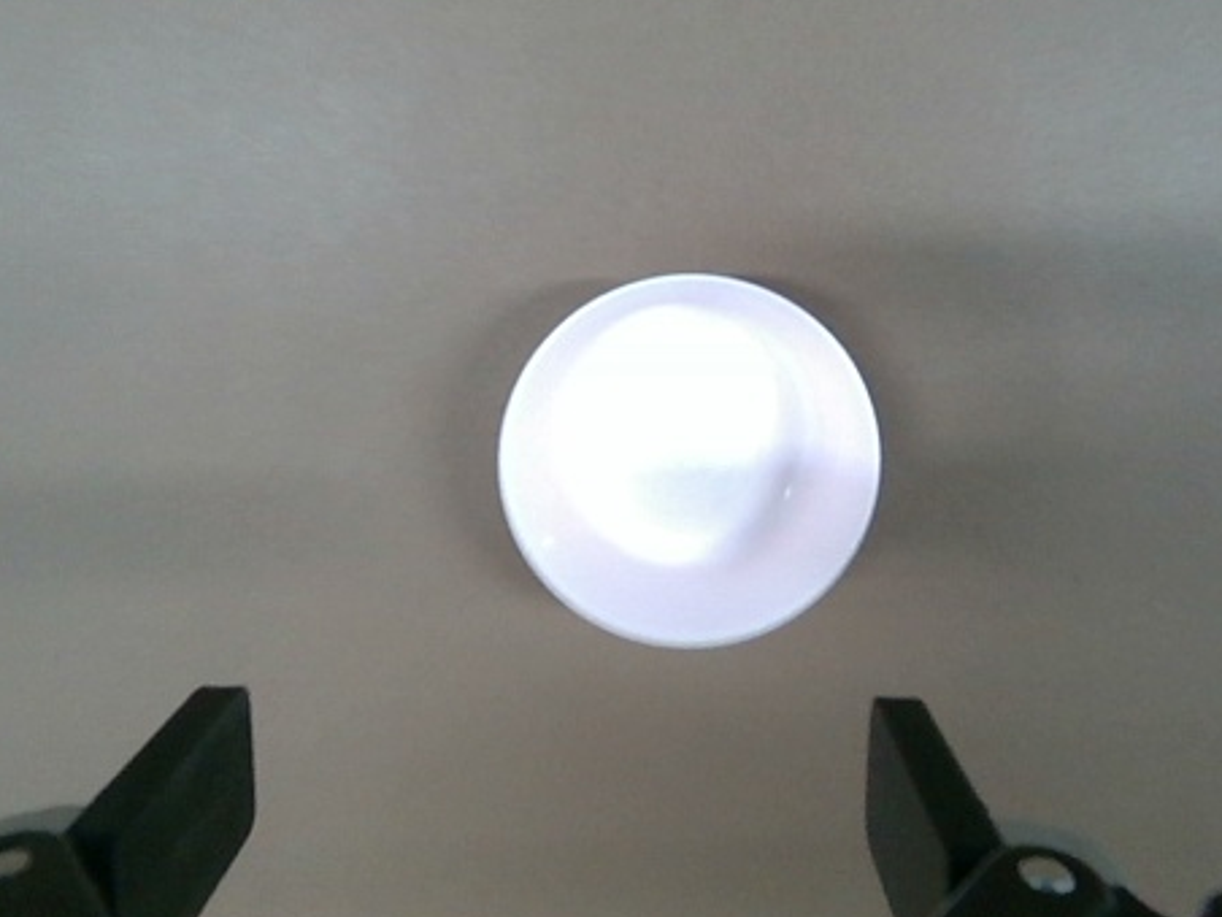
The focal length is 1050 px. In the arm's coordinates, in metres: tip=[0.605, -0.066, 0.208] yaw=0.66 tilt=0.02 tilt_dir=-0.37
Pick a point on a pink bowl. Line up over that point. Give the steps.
Pink bowl: pixel (690, 461)
Spot straight below the gripper: (593, 474)
Offset right in the image ≈ 0.034 m
Offset up in the image ≈ 0.005 m
Image right, in the arm's axes = (cos(yaw), sin(yaw)) = (cos(0.66), sin(0.66)) = (0.790, 0.613)
Image up, in the arm's axes = (-sin(yaw), cos(yaw)) = (-0.613, 0.790)
Move = offset right × image right + offset up × image up = 0.034 × (0.790, 0.613) + 0.005 × (-0.613, 0.790) = (0.024, 0.025) m
New position = tip + move = (0.605, -0.066) + (0.024, 0.025) = (0.629, -0.041) m
Length of the move = √(0.024² + 0.025²) = 0.035 m
Lined up already (within 0.02 m)? 0.035 ≥ 0.02, so no
